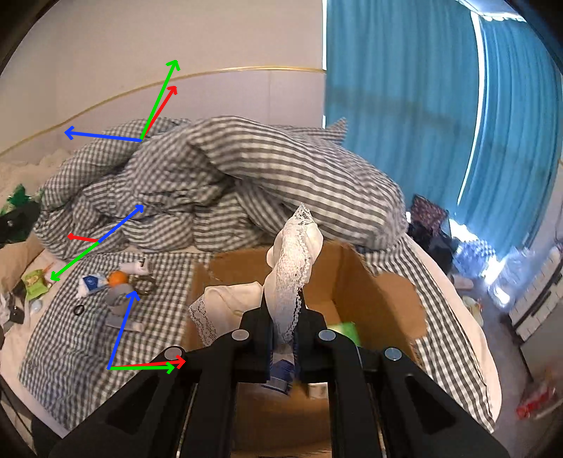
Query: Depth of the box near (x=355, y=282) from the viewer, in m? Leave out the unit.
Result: 0.323
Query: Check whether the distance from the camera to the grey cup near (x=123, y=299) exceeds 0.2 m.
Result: yep
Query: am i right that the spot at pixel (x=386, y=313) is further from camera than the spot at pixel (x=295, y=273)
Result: yep
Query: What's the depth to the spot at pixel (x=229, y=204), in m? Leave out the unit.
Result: 0.533
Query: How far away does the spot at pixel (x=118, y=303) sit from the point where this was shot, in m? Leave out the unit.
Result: 0.403
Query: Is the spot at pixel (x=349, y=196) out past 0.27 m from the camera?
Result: yep
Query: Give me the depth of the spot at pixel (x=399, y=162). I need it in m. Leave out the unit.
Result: 1.480
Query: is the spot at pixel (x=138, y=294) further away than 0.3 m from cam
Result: yep
